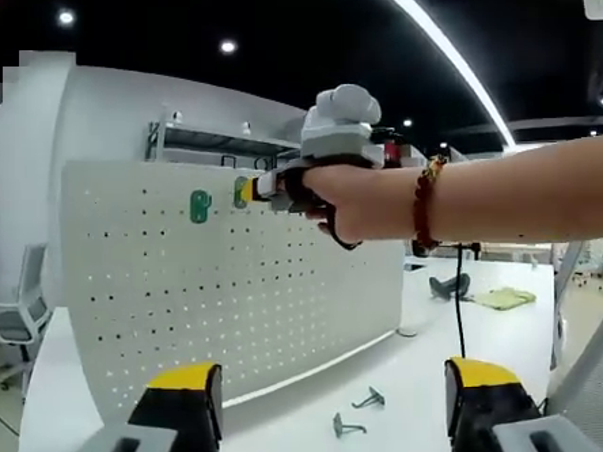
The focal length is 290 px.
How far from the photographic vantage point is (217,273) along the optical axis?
1.296 feet

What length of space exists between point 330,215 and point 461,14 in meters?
3.091

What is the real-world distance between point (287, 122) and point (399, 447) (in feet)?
11.939

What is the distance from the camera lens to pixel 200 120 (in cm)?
278.6

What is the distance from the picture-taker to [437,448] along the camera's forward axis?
258 mm

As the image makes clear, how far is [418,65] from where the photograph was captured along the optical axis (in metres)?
3.078

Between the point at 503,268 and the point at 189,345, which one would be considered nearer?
the point at 189,345

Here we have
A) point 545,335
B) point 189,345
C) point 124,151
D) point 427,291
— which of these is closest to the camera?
point 189,345

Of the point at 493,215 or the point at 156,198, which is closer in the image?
the point at 493,215

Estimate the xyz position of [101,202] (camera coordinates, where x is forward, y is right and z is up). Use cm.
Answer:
(28.9, -24.6, 2.9)

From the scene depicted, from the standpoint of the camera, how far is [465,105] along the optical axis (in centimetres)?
395.5

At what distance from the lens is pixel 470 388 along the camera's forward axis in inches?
2.84

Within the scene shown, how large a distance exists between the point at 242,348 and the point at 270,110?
3.424 metres

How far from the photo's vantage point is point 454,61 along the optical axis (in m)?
2.151

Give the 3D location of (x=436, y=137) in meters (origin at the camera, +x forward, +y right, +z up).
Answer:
(5.190, 2.713, 1.819)

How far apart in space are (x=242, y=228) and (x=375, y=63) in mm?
3548

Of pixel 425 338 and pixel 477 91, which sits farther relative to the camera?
pixel 477 91

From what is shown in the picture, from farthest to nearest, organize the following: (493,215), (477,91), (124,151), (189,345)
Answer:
(477,91) > (124,151) > (189,345) > (493,215)

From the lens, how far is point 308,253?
505 millimetres

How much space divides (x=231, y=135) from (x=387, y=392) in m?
2.442

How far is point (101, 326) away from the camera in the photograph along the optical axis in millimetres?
283

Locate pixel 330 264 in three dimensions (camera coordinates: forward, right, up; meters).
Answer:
(0.539, 0.055, -0.072)

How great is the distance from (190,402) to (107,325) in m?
0.307
